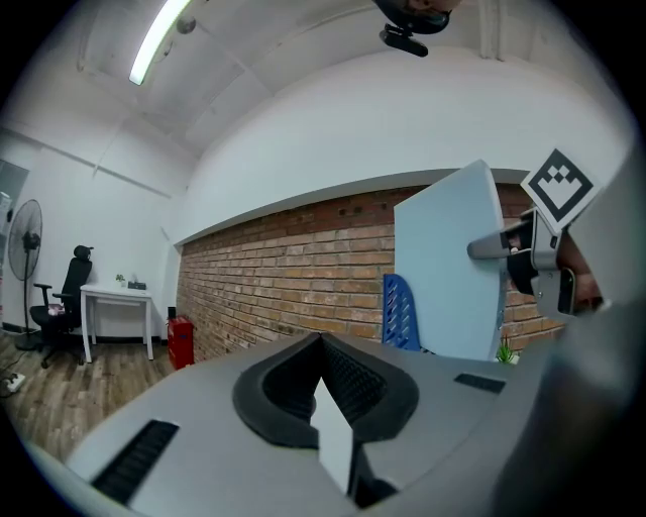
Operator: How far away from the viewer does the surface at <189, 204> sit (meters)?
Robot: 1.528 meters
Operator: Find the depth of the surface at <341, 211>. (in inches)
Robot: 28.0 inches
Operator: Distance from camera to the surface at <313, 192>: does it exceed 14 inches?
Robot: yes
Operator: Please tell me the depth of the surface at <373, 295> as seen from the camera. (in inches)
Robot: 22.8 inches
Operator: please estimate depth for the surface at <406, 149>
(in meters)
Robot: 0.481 meters
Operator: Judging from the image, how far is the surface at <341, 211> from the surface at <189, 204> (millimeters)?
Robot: 2043 millimeters
